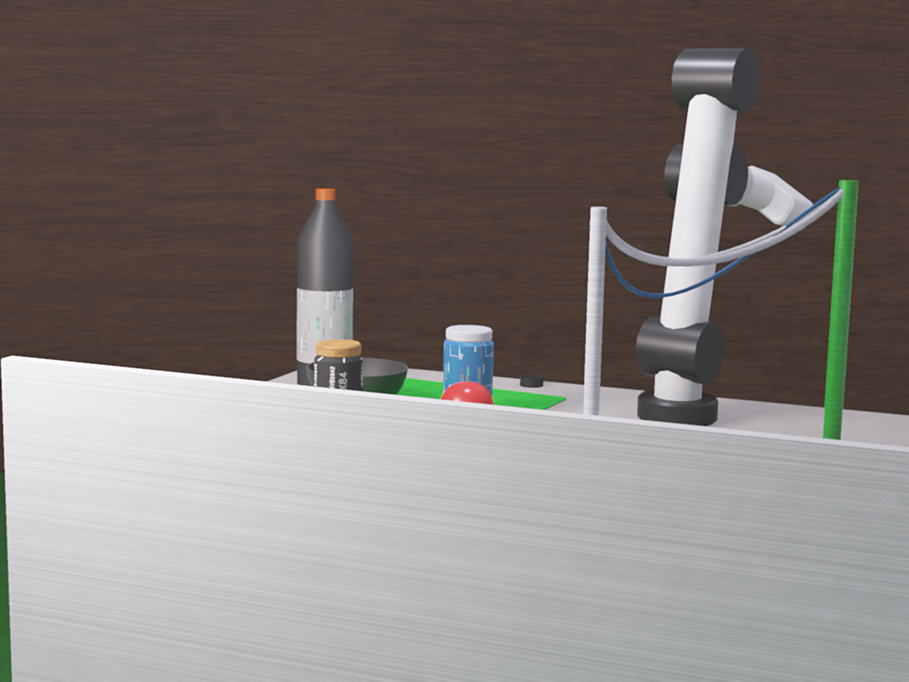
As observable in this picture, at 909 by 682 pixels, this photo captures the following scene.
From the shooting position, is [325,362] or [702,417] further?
[702,417]

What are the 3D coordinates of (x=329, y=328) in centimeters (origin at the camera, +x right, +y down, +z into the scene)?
(-19.6, -2.0, 222.9)

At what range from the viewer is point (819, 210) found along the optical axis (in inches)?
68.41

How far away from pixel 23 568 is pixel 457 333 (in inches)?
26.22

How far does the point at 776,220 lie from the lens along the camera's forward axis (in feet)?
7.33

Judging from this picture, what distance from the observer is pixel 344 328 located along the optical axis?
2243 millimetres

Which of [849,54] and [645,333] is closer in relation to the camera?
[645,333]

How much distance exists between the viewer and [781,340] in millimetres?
4900

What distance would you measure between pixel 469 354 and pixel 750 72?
0.57 metres

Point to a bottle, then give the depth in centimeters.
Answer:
[323,281], 221.5 centimeters

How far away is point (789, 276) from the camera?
486.5 centimetres

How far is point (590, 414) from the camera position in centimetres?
172.8

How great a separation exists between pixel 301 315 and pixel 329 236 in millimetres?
134

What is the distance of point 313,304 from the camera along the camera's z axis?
2.22 m

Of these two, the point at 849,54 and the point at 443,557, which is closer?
the point at 443,557

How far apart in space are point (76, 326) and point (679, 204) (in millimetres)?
2915

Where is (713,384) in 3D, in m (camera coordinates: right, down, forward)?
(0.889, 0.150, 4.889)

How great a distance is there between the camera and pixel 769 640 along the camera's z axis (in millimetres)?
1403
